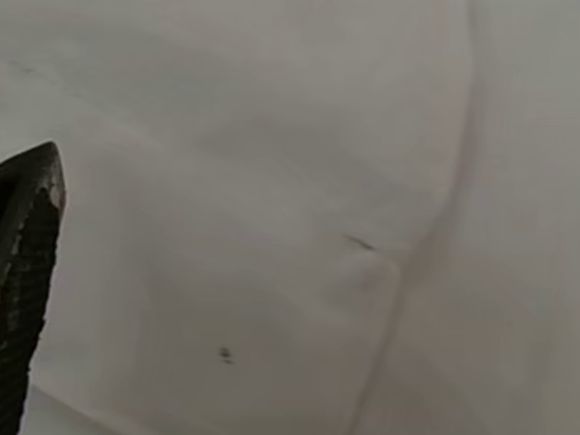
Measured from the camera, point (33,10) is 15.2 centimetres away.
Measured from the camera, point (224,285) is 15.4 centimetres away.
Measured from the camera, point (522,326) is 16.5 centimetres away.
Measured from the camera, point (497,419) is 15.8 centimetres away.
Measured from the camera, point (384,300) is 16.1 centimetres away.
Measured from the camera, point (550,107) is 18.6 centimetres away.
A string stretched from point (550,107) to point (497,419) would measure 6.7 centimetres.
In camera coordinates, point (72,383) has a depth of 15.3 centimetres.
